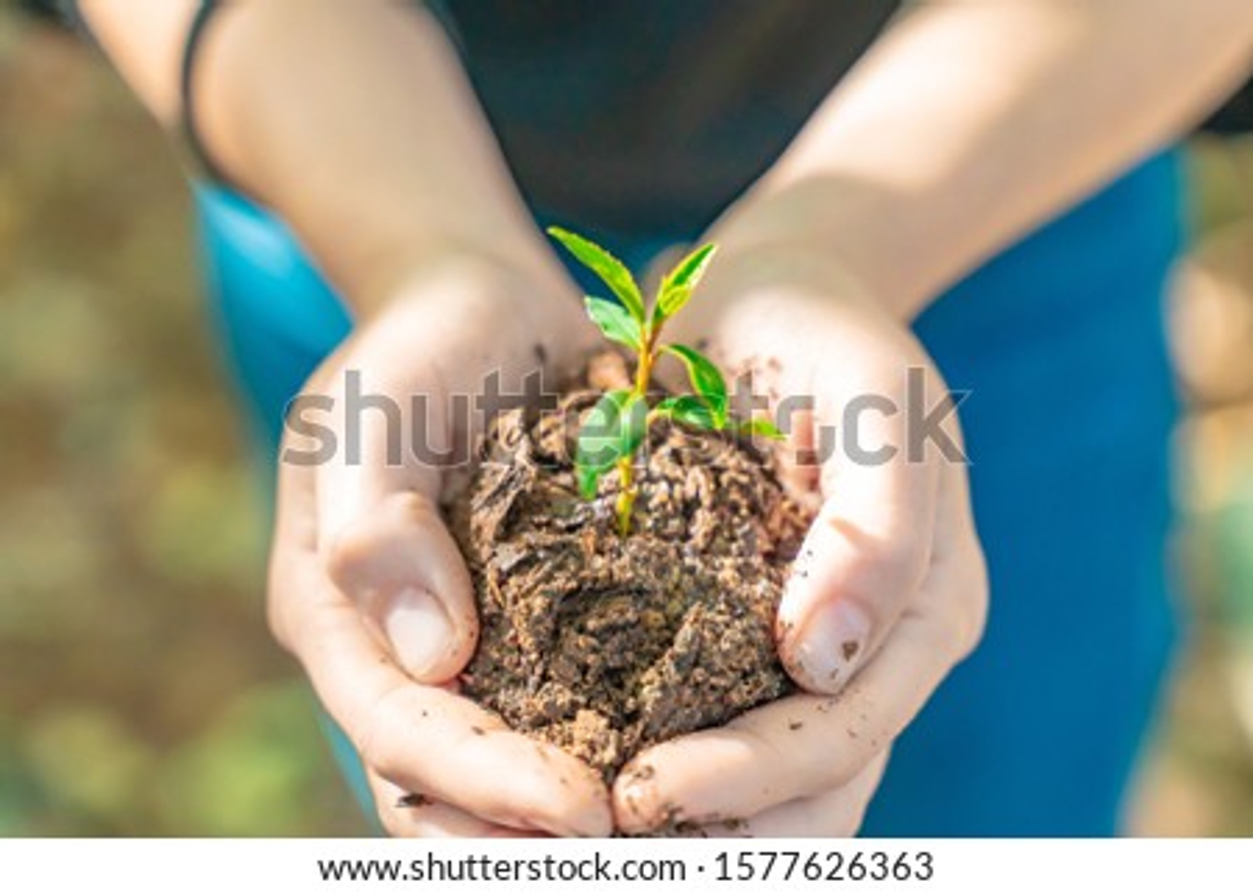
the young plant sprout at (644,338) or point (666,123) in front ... young plant sprout at (644,338)
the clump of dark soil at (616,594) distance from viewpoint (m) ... 0.57
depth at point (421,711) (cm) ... 56
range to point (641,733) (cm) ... 56
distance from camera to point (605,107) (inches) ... 29
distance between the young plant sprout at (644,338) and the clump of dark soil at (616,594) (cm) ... 6
